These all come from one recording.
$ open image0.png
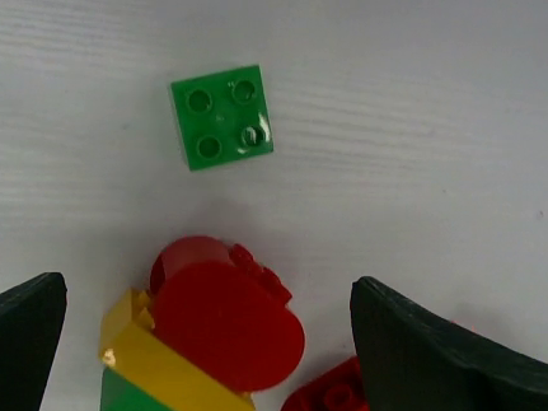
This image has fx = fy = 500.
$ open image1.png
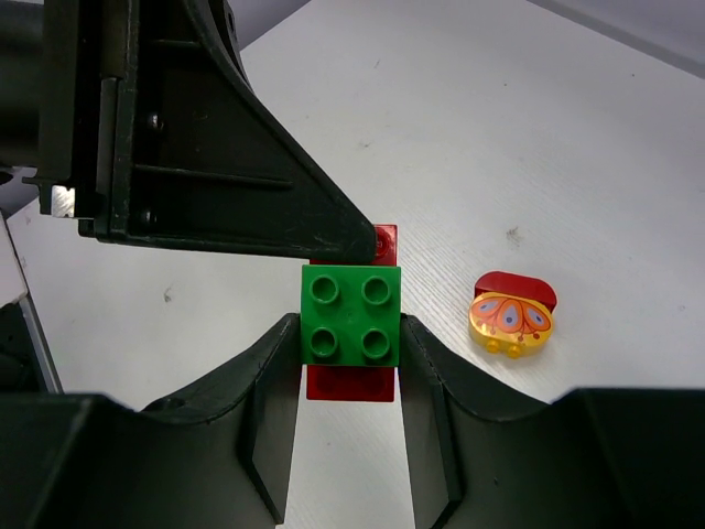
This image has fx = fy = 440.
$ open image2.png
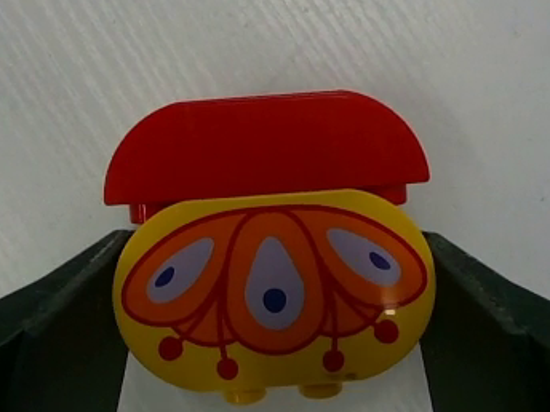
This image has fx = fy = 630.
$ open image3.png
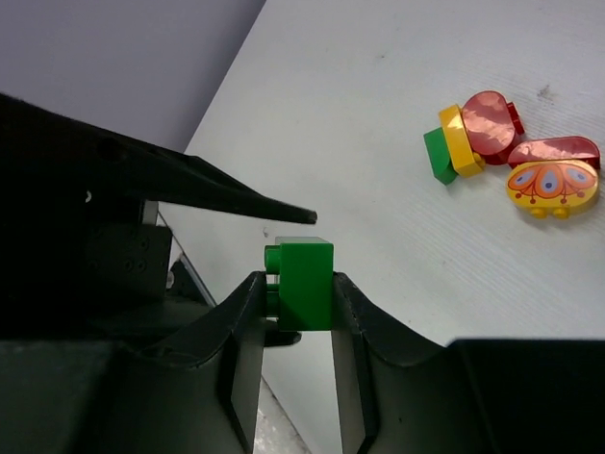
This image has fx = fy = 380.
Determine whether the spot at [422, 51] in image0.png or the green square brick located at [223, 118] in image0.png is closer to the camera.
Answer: green square brick located at [223, 118] in image0.png
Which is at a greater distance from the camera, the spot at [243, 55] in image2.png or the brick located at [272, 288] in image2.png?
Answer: spot at [243, 55] in image2.png
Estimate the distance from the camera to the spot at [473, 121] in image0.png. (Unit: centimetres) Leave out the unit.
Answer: 21.9
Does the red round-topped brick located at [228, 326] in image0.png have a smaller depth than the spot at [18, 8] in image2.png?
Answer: No
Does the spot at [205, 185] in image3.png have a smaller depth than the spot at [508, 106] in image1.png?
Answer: Yes
